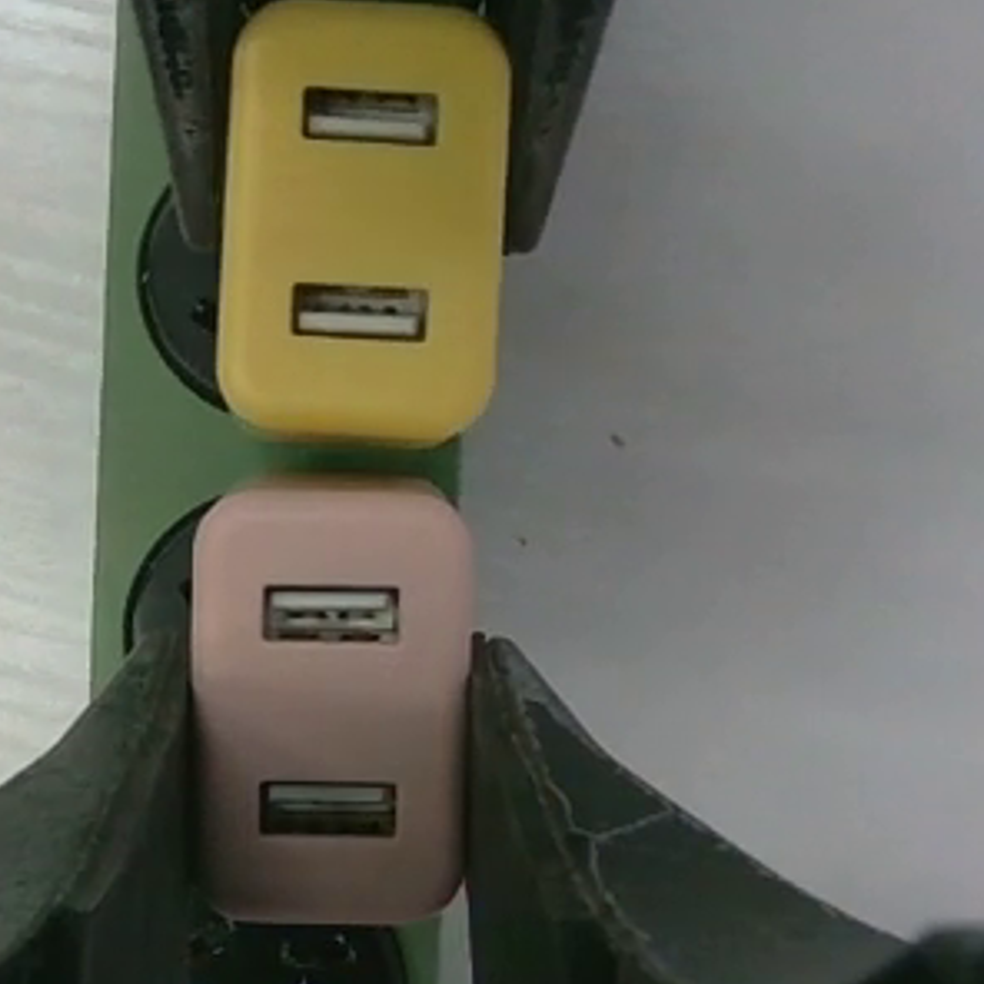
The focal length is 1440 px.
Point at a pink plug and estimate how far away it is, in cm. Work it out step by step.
Location: (330, 736)
Edge pixels: (322, 921), (336, 479)
Apparent size = sqrt((336 - 322)^2 + (921 - 479)^2) = 442 px
Physical size: about 4.1 cm
Depth = focal length * physical size / apparent size = 1440 * 4.1 / 442 = 13.4 cm
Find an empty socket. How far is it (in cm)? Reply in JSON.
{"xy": [304, 979], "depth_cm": 17.8}
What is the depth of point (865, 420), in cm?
21.6
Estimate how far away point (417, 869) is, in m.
0.132
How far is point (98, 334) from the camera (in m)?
0.208
